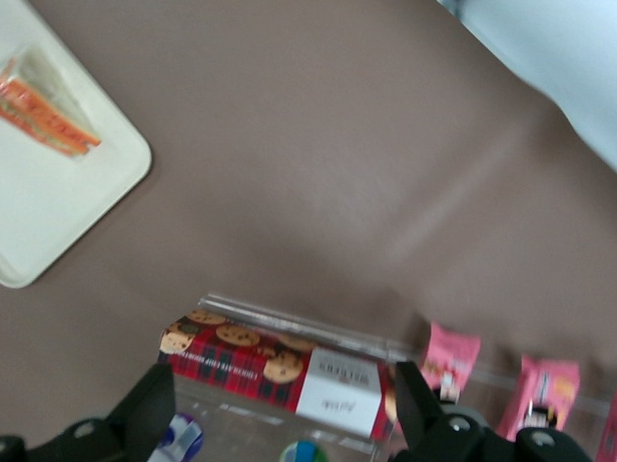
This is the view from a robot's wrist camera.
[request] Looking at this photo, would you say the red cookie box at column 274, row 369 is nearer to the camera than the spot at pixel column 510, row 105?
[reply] yep
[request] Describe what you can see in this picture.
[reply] Below my dark gripper fingers is a plain brownish-grey surface with a wrapped sandwich on a white tray, a clear container holding a red plaid box with cookies pictured on it and some pink packets, and a pale blue object in the corner.
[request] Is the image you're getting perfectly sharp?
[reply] No, it's a little soft and blurry.
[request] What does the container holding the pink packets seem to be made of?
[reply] It looks like clear, see-through plastic.
